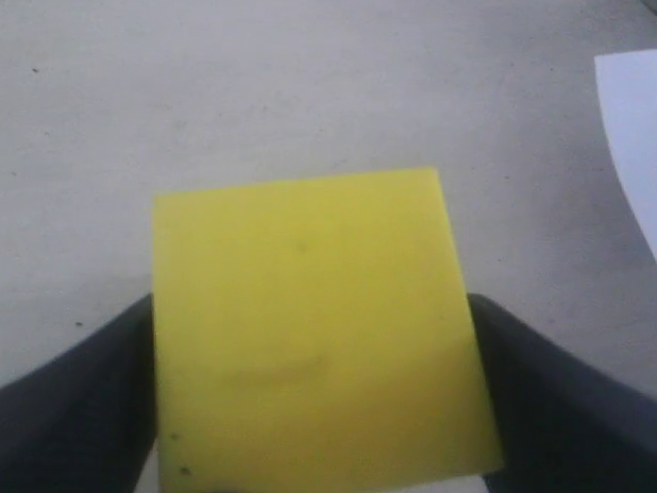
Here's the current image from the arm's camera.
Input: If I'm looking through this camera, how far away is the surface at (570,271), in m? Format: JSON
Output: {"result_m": 0.174}
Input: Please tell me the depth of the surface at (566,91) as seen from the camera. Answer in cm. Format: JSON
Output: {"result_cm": 19.8}
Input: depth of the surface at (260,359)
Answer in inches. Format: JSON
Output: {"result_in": 3.7}
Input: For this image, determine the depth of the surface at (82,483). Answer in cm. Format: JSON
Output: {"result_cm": 7.3}
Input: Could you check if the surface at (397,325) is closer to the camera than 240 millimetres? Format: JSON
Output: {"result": true}
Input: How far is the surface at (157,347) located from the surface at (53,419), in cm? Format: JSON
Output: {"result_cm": 2.8}
